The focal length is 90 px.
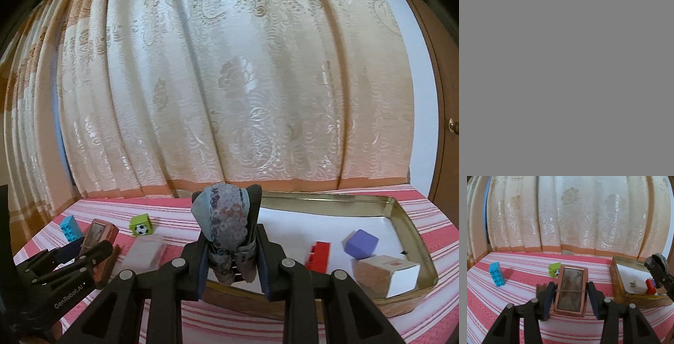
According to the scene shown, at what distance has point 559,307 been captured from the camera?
98 mm

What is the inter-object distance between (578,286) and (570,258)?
10.61 inches

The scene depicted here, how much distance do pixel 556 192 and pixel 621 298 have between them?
440 millimetres

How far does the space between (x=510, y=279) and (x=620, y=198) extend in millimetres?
510

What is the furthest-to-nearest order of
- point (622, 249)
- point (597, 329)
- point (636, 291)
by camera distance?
point (622, 249) → point (636, 291) → point (597, 329)

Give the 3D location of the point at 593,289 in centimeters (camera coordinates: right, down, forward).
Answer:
(2.7, 3.4, 9.6)

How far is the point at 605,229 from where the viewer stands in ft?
1.112

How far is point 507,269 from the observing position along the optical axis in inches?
10.54

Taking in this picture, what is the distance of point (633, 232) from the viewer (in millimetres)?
330

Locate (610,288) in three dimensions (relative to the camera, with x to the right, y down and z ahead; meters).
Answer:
(0.117, 0.082, 0.227)

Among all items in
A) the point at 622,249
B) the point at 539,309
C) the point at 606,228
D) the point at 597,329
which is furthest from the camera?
the point at 622,249

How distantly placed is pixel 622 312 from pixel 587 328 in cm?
10.8

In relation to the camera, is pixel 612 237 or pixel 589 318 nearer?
pixel 589 318

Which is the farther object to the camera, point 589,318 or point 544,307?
point 589,318

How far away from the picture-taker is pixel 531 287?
0.693ft

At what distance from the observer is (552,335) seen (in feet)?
0.360

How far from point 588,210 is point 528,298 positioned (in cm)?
34.8

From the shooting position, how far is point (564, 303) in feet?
0.325

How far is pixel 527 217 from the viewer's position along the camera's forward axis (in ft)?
1.009

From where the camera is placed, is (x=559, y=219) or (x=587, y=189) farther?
(x=559, y=219)

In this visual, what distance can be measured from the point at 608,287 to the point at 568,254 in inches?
9.80

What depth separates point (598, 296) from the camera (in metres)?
0.082

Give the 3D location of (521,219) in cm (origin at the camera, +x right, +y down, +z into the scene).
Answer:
(-22.0, -18.3, 31.4)
